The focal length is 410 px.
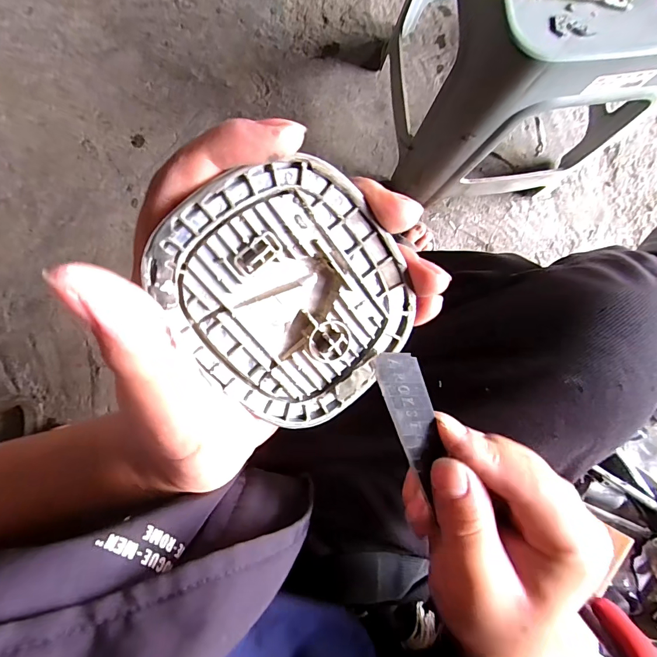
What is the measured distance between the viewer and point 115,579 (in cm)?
13.9

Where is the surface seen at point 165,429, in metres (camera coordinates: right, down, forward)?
(-0.051, 0.032, 0.128)

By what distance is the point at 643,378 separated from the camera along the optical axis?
23.6 centimetres

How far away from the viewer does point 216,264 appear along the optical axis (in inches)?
5.05

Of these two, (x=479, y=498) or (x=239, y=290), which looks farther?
(x=479, y=498)

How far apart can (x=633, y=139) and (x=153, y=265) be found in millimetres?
1207

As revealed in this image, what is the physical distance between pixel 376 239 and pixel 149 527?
13.7 cm

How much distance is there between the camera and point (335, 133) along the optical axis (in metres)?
0.900

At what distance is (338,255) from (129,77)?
991 mm

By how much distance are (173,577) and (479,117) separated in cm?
60.3

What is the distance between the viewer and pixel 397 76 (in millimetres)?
741

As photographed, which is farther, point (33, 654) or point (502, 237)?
point (502, 237)

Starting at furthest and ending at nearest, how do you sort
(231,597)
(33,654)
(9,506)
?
(9,506), (231,597), (33,654)

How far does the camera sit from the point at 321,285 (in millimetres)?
148

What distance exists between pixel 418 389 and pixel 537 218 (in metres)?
0.942

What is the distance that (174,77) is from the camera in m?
0.879

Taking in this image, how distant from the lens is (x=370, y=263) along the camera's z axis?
0.143 meters

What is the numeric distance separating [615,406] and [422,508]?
0.139m

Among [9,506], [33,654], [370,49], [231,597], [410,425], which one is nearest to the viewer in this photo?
[33,654]

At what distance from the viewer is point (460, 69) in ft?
1.706

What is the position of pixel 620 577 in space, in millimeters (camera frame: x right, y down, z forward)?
(686, 585, 955)

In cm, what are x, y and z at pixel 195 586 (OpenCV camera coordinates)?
(-4.6, 8.9, 13.9)
